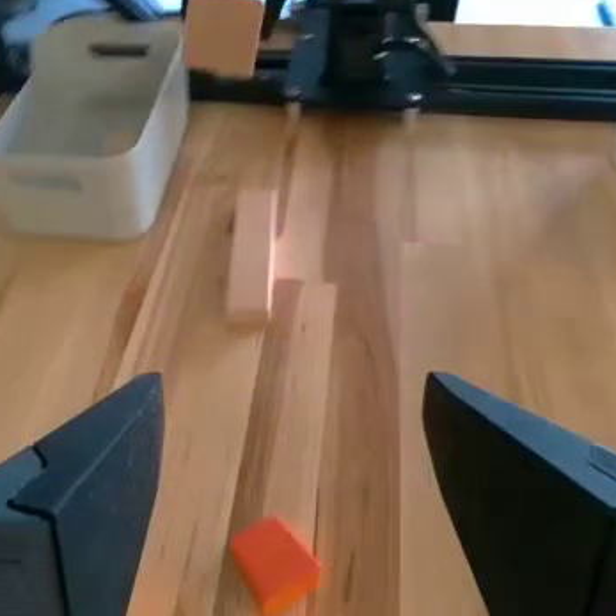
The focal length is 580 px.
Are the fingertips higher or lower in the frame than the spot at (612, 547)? higher
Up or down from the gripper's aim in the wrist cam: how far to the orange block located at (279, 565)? 15.5cm down
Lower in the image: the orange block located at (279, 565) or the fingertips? the orange block located at (279, 565)
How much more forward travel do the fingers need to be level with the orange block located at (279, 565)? 11.1cm
